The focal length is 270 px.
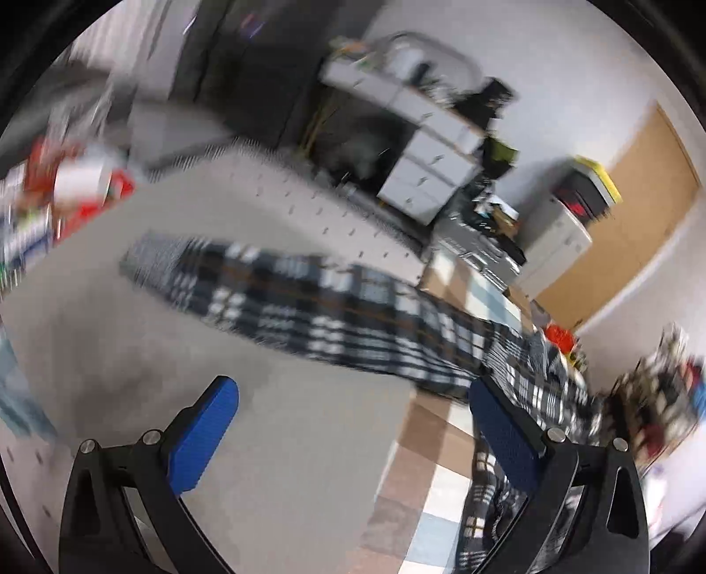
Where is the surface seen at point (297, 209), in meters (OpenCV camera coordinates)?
(-0.266, -0.437, 1.218)

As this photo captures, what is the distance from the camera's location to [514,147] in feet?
4.36

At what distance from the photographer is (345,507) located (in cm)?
15.5

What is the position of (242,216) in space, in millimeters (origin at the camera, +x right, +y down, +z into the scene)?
(-128, -98, 285)

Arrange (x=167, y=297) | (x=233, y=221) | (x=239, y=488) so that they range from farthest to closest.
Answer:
(x=233, y=221), (x=167, y=297), (x=239, y=488)

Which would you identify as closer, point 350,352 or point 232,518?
point 232,518

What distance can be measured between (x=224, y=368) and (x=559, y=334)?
205.5 centimetres

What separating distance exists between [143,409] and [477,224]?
4.277 ft

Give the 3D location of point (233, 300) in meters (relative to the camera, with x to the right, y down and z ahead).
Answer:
(-0.098, -0.001, 0.206)

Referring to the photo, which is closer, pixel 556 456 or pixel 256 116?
pixel 556 456

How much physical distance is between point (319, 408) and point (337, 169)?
1.55 meters

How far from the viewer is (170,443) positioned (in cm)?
5.9

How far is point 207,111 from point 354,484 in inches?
90.32

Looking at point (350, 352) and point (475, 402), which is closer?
point (475, 402)

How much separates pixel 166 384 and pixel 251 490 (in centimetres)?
9.3

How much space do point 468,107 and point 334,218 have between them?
93.3cm

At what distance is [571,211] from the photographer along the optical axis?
1.11 metres

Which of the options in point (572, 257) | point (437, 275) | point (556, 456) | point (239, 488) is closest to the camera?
point (556, 456)

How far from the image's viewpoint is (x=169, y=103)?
1405mm

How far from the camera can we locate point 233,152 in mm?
1308

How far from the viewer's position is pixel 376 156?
4.626 feet

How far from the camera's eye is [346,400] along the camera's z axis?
203mm

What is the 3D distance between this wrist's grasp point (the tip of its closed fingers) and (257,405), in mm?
90

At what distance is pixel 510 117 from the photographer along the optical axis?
121.4 centimetres

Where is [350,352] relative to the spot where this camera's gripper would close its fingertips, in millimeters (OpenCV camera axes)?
(-2, 9, 99)

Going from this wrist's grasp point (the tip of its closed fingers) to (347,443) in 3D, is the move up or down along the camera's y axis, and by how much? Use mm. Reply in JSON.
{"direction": "down", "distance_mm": 71}

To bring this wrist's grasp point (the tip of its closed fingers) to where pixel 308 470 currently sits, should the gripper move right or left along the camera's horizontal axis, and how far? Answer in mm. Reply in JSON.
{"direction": "left", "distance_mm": 31}
